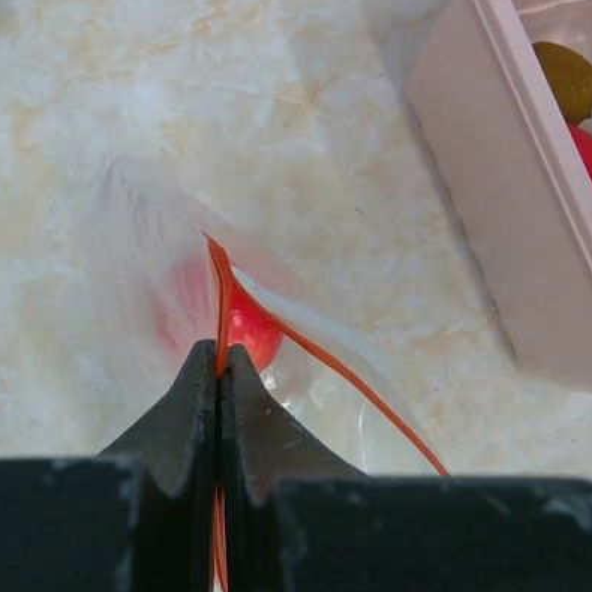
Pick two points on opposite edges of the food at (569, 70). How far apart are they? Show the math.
Real size: about 5.8 cm
Endpoints: (557, 43), (590, 117)
Apparent size = sqrt((590 - 557)^2 + (117 - 43)^2) = 81 px
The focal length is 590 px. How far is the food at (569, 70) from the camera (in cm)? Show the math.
Depth = focal length * real size / apparent size = 590 * 5.8 / 81 = 42.2 cm
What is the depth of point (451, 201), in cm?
43.3
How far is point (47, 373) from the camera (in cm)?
38.0
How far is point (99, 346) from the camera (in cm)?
38.7
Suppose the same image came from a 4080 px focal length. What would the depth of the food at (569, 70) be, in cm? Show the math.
Depth = focal length * real size / apparent size = 4080 * 5.8 / 81 = 292.1 cm
